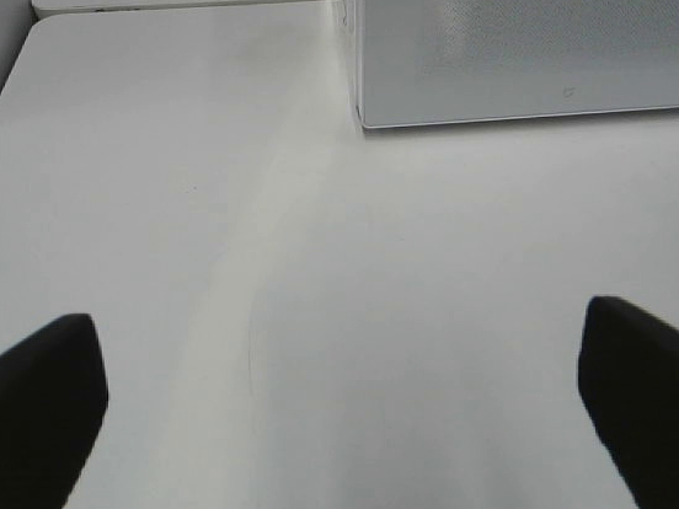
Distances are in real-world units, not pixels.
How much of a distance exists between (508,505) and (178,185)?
34.3cm

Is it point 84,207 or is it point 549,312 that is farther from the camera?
point 84,207

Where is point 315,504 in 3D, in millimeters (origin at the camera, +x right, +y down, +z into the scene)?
(-13, 138, 345)

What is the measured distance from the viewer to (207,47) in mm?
635

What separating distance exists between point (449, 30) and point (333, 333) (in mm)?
241

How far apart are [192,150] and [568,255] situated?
324 mm

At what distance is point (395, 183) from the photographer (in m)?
0.50

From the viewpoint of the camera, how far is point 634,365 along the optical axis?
0.10 m

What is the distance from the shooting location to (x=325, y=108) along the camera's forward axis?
562 mm

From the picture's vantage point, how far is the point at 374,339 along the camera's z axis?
0.41 m

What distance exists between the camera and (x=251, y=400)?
385 mm

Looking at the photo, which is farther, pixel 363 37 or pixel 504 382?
pixel 363 37

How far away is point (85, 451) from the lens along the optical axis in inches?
4.60

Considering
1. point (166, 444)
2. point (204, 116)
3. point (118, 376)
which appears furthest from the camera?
point (204, 116)

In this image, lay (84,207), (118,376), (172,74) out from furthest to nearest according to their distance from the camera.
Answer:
(172,74), (84,207), (118,376)

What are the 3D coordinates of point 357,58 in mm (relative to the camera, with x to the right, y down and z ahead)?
(14, -158, 484)

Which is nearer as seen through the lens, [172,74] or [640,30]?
[640,30]

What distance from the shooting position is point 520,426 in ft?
1.21

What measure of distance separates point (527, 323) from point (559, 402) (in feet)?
0.18

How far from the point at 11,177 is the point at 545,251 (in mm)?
442

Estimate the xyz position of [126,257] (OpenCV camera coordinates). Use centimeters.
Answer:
(-16.1, 0.2, 46.1)

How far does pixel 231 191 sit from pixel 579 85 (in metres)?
0.30

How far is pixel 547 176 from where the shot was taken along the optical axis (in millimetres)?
492
